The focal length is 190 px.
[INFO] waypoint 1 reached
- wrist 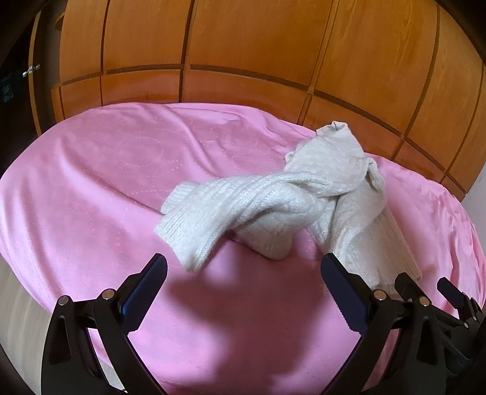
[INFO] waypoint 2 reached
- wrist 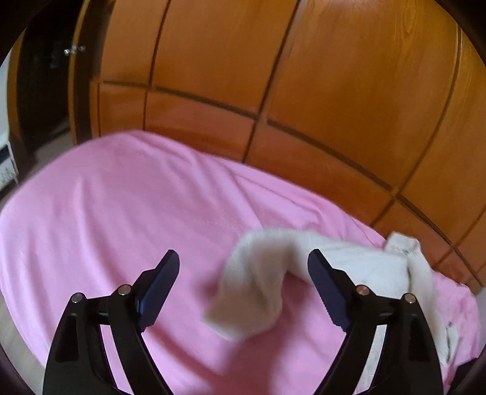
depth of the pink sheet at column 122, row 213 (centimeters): 24.9
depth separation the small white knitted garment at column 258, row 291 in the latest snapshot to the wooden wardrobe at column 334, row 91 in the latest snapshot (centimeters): 7.7
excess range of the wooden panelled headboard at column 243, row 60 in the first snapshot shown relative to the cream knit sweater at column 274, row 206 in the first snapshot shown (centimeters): 23.3
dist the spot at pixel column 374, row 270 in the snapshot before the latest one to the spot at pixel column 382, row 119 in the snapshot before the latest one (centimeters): 50.0
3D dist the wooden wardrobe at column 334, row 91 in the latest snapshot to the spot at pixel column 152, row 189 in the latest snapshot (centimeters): 39.6
